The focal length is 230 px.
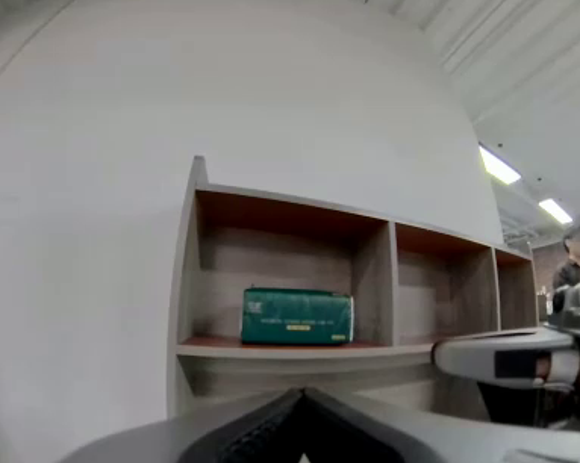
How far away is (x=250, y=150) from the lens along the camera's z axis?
511 mm

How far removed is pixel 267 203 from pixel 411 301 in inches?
15.38

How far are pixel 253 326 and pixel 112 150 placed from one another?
492 millimetres

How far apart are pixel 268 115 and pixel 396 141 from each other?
14.73 inches

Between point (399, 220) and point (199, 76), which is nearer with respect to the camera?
point (399, 220)

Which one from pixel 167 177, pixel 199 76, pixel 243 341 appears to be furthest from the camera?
pixel 199 76

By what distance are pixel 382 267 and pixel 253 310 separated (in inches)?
8.74

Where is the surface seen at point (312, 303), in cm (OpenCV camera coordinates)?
(3.2, 9.9, 30.3)

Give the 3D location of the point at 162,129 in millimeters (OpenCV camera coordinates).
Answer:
(-286, -243, 483)

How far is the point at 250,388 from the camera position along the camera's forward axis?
1.102 feet

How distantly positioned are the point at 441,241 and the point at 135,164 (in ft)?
2.168

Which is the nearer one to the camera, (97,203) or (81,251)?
(81,251)

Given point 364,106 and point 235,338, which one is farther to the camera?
point 364,106

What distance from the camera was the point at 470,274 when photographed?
46.6 cm

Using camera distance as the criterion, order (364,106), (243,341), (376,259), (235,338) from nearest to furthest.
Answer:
(243,341)
(235,338)
(376,259)
(364,106)

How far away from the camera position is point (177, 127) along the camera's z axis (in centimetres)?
49.2

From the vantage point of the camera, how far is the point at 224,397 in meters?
0.320

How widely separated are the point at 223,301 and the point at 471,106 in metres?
2.494

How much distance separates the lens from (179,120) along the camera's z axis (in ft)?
1.643

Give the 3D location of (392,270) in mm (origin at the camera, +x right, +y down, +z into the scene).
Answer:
(161, 56, 335)

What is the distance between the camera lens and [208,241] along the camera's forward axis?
0.416 meters

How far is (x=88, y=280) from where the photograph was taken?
0.337m

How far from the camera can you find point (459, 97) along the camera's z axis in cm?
95.1
